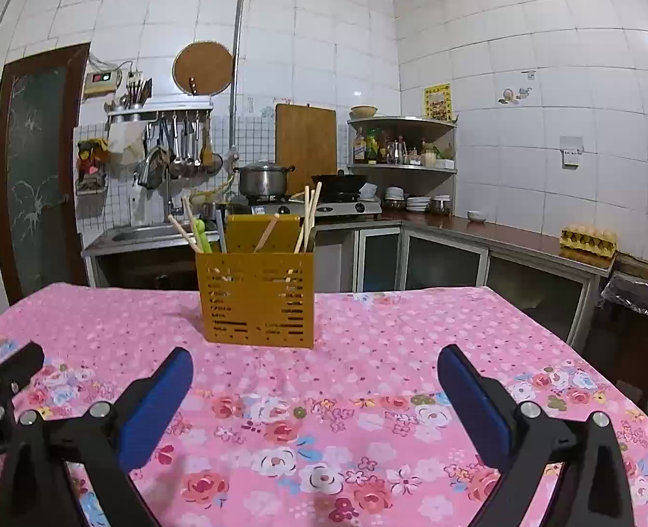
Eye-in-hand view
Question: Quick check: how far is the surface at (433,274) from the surface at (76,398)? Answer in m. A rough figure will do.
Answer: 1.5m

Question: closest to cam between the surface at (395,509) and the surface at (433,274)?
Answer: the surface at (395,509)

Question: Tell me the distance from the viewpoint to the surface at (479,190). Answer in m. A rough figure will do.
Answer: 1.7m

Question: Which one is closer up, the surface at (417,325) or the surface at (282,62)?
Answer: the surface at (417,325)

Question: In this picture, how far from the camera is the surface at (76,398)? Answer in m. A rough figure will do.
Answer: 0.2m

